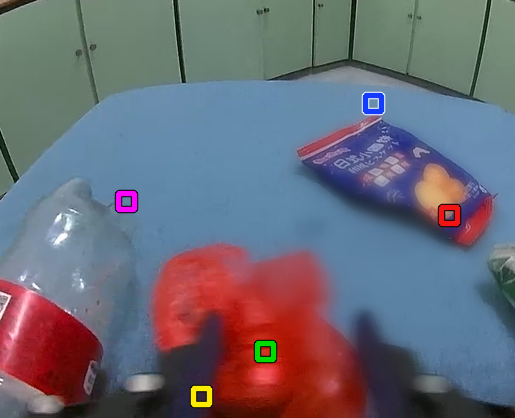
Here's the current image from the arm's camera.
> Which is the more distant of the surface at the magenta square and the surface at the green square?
the surface at the magenta square
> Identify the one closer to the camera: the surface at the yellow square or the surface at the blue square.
the surface at the yellow square
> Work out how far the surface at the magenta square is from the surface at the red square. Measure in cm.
21.3 centimeters
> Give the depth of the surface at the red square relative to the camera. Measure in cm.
18.1 centimeters
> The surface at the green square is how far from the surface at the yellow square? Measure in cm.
2.6 centimeters
